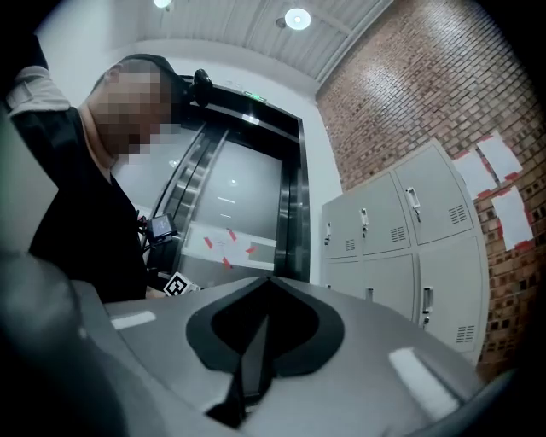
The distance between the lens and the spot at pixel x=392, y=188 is 52.0 cm.
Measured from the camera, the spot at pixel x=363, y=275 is 57.3 cm away.
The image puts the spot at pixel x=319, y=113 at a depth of 215.3 cm.
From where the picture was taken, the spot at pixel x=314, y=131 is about 167.2 cm away.
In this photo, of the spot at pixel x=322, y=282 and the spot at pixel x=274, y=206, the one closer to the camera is the spot at pixel x=322, y=282.
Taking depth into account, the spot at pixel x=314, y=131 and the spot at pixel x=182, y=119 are 172.5 cm apart.
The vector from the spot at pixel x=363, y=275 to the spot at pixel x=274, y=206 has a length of 84.8 cm.
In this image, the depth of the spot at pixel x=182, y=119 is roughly 103.7 cm.
